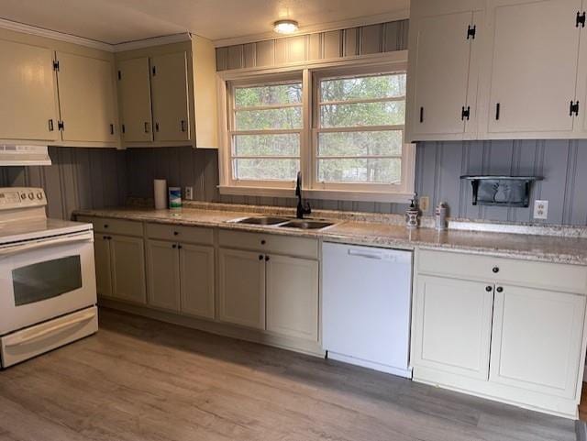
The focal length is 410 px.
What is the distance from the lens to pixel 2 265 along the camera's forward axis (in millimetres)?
2639

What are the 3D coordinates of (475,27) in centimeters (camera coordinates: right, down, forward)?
(104, -110, 237)

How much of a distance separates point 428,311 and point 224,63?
8.55 ft

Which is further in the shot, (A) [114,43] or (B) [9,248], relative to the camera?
(A) [114,43]

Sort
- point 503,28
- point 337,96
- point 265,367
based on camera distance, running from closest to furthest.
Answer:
point 503,28, point 265,367, point 337,96

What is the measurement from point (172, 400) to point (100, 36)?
2.91 m

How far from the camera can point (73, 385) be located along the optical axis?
252 cm

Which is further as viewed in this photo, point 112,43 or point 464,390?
point 112,43

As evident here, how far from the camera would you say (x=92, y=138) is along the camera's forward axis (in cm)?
362

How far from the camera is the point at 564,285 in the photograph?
209cm

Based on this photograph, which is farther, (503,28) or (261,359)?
(261,359)

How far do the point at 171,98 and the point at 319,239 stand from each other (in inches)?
72.6

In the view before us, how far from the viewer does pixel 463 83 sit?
2436mm

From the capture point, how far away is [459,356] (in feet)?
7.81

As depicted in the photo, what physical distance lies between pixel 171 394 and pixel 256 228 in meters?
1.16

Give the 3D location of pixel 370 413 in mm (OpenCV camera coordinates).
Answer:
(414, 1045, 2234)

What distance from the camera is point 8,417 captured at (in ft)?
7.22

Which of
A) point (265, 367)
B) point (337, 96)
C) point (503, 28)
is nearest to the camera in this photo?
point (503, 28)

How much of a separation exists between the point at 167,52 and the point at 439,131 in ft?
7.61

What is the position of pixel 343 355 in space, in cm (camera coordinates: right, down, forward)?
(33, 90, 277)

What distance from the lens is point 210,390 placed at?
2.47m

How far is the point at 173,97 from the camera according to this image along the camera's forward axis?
11.5 feet

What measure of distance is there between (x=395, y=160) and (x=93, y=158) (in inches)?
111
